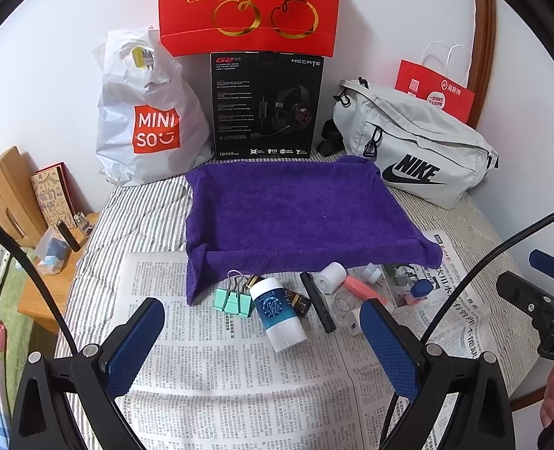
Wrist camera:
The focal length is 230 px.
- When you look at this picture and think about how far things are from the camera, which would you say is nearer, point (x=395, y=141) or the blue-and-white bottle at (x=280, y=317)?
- the blue-and-white bottle at (x=280, y=317)
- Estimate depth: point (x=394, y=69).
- 452 millimeters
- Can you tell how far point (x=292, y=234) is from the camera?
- 340 millimeters
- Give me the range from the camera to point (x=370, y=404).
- 175 millimeters
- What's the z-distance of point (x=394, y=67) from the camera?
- 447 millimeters
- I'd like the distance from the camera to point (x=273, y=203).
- 385 millimeters
